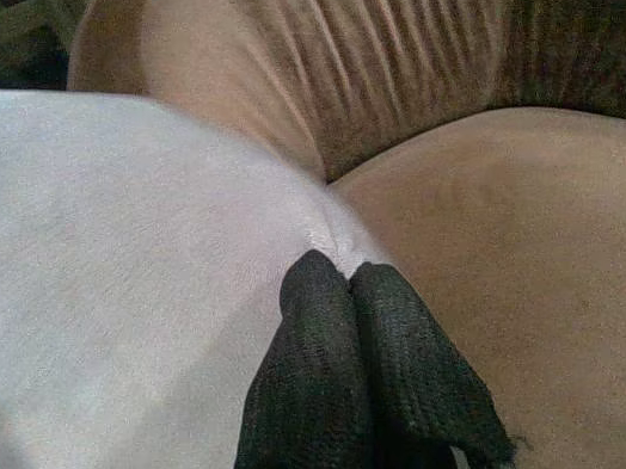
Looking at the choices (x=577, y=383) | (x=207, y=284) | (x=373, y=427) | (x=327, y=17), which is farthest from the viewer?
(x=327, y=17)

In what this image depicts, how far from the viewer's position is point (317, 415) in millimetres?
58

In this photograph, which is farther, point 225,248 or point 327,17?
point 327,17

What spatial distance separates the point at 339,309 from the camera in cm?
7.4

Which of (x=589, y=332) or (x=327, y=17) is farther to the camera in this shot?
(x=327, y=17)

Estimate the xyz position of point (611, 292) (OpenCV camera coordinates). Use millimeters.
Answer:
(308, 61, 503)

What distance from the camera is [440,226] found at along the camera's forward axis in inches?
24.02

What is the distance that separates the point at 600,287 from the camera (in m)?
0.509

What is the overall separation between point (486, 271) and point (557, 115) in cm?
36.2

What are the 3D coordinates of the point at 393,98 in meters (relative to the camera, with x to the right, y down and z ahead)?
(0.117, -0.197, 0.713)

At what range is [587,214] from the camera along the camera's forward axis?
57.7cm

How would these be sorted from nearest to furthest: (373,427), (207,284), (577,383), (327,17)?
(373,427), (207,284), (577,383), (327,17)

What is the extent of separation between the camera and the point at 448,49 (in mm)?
712

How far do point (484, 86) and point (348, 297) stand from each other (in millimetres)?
775

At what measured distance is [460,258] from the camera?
1.855 ft

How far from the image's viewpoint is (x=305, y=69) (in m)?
0.631

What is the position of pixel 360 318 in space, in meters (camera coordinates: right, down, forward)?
(0.007, 0.013, 0.076)

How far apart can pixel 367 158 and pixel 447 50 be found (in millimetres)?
192

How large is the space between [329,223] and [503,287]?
472 millimetres

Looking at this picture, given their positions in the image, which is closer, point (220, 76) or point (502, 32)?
point (220, 76)

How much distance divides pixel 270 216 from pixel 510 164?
0.629m

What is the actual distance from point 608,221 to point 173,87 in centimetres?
50.1

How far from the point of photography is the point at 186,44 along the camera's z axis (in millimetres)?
506
